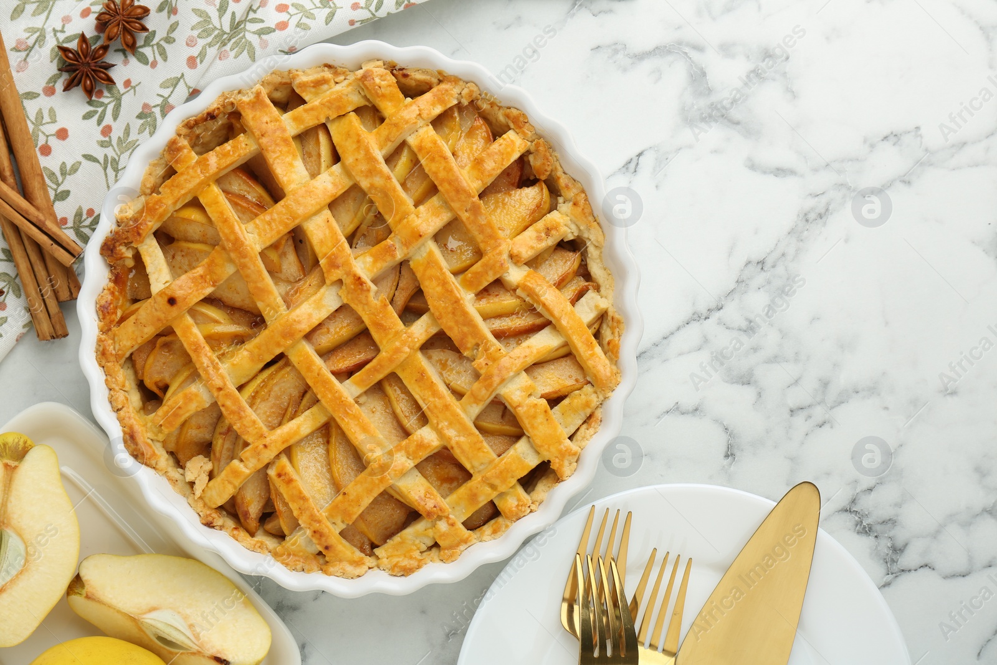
The distance between the lens and the surface at (298,350) is 0.375 m.
The distance between the camera and the quince pie comes out to 0.378 m.
Looking through the camera, the surface at (779,142) is about 0.469 m away.
The real-world distance between the quince pie at (360,316) and the star anise pod at (86,66) is approximately 0.200 m.
The distance from the camera to the star anise pod at (86,66) is 0.431 m.
From the viewpoint of this photo, the surface at (707,299) is 0.466 m away.
